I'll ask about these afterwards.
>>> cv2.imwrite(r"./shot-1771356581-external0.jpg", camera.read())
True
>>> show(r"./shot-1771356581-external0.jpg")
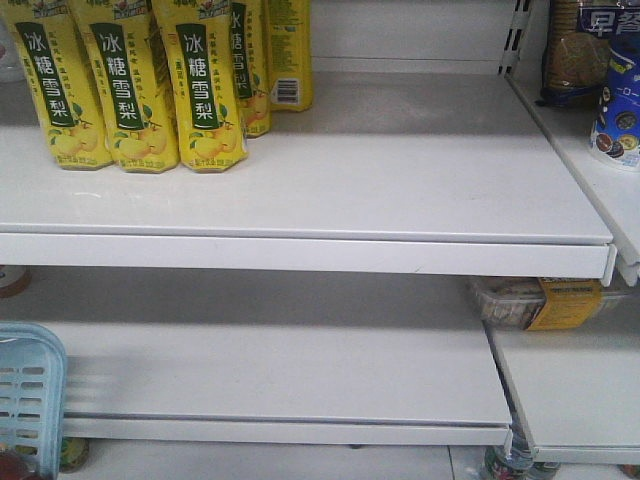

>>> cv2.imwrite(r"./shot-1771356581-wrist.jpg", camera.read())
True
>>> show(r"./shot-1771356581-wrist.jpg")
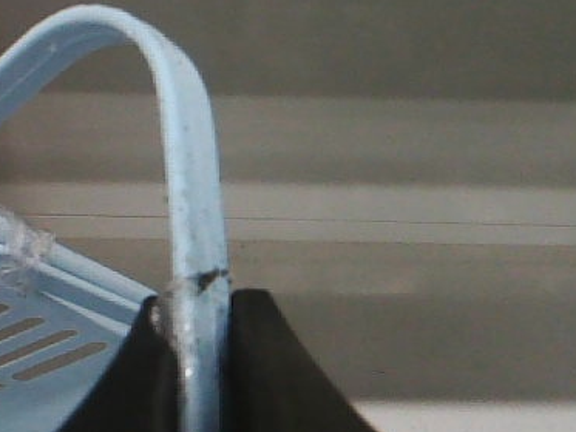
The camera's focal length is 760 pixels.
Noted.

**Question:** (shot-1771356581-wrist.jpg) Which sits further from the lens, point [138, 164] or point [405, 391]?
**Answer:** Point [138, 164]

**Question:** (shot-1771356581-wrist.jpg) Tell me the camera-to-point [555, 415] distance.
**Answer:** 48.6 cm

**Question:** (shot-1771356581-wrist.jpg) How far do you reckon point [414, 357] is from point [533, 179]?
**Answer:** 21.4 cm

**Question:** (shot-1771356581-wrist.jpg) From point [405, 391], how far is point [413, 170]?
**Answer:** 21.0 cm

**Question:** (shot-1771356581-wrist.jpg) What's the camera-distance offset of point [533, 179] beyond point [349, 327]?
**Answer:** 11.0 cm

